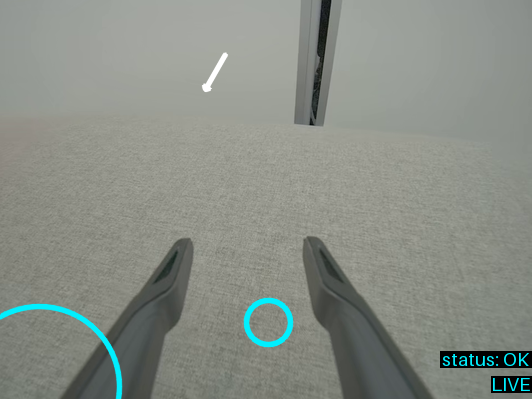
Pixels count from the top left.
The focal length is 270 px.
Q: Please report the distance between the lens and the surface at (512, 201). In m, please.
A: That's 0.214 metres.
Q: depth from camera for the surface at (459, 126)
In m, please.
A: It's about 0.566 metres away.
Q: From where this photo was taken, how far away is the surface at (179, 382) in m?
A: Roughly 0.107 metres.
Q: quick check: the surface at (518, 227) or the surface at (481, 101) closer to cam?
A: Going with the surface at (518, 227).
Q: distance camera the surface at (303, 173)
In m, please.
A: 0.233 metres, roughly.
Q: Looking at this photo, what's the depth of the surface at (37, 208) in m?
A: Depth: 0.193 metres.
